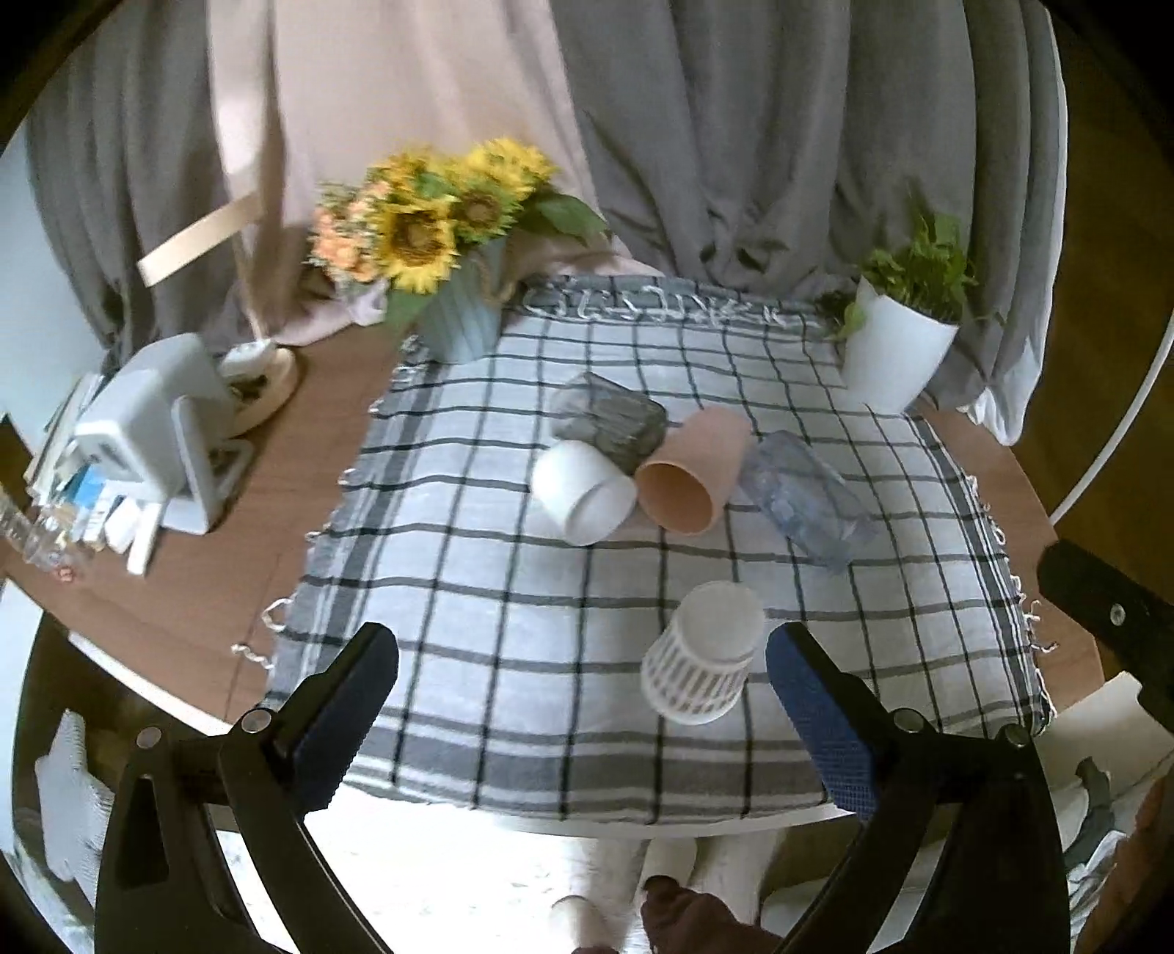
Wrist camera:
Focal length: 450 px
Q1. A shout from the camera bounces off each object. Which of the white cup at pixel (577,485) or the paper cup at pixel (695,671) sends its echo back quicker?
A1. the paper cup

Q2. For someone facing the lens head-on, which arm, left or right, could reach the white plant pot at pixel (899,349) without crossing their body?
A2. left

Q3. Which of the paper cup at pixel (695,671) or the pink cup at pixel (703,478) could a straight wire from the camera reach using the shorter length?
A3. the paper cup

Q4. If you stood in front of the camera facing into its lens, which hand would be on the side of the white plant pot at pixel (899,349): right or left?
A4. left

